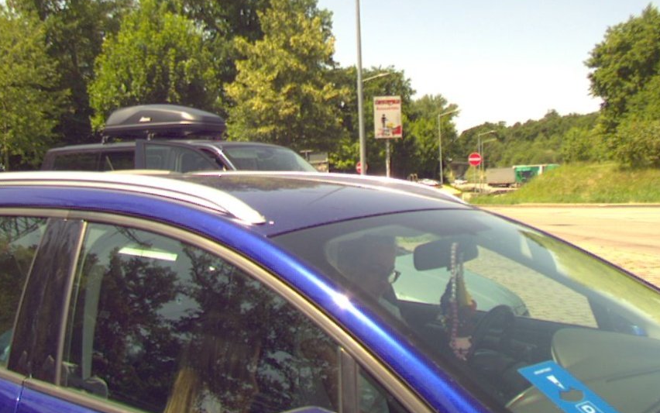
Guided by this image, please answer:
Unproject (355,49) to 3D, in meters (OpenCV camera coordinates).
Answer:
(0.83, -5.39, 27.26)

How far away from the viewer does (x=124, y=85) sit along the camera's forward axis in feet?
110

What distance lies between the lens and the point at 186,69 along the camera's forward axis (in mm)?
34109

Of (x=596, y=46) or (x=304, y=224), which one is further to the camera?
(x=596, y=46)

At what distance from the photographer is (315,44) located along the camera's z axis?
24.1 meters

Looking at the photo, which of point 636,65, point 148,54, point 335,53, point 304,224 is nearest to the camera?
point 304,224

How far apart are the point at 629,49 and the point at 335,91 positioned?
31060mm

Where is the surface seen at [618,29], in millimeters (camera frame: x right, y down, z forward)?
(18457, -11251, 52075)

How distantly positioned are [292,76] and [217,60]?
152 feet

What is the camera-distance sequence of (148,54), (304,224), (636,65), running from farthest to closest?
(636,65) → (148,54) → (304,224)

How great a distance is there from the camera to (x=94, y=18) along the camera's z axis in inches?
1927

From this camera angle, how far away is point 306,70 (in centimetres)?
2435

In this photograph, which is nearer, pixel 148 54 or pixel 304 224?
pixel 304 224

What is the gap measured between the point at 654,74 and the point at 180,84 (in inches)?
1171

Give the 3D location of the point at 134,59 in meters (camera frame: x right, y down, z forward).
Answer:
(-8.82, -6.41, 33.69)

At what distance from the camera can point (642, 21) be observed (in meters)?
50.3

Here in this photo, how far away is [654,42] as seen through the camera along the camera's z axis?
4807 cm

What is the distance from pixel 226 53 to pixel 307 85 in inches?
1738

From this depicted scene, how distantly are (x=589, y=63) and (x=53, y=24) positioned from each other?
33.8m

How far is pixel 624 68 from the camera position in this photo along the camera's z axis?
4862 centimetres

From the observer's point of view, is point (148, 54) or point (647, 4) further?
point (647, 4)

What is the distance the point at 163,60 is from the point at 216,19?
120 ft

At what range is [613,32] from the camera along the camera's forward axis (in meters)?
53.2
